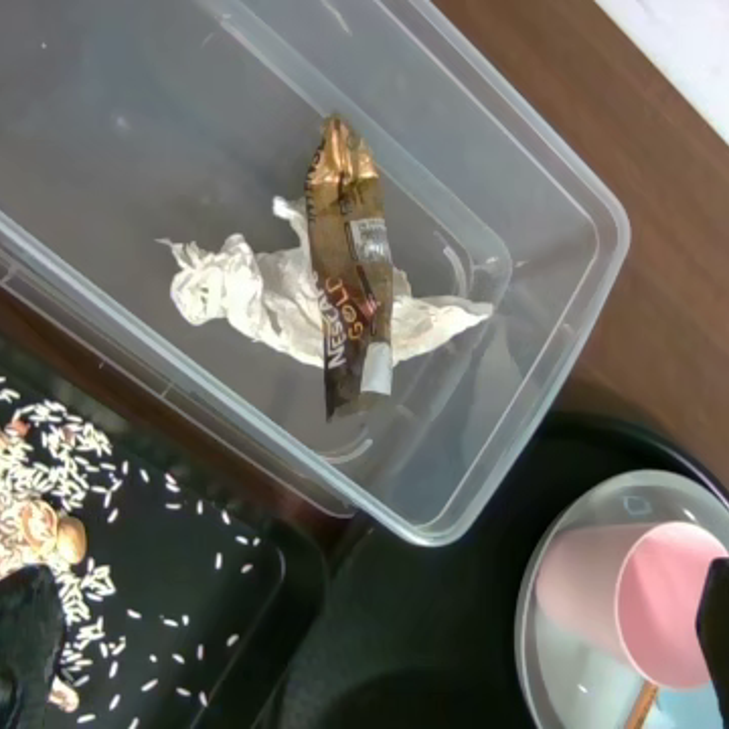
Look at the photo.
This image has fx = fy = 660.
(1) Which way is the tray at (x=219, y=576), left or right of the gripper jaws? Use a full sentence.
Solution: For alignment with the tray at (x=219, y=576), the direction of travel is left.
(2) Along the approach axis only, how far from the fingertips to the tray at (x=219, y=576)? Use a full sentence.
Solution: Only counting the approach direction, the tray at (x=219, y=576) is forward of the fingertip plane by 16.5 cm.
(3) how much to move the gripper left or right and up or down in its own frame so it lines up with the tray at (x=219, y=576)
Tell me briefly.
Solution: Go 7.9 cm left and 15.5 cm down.
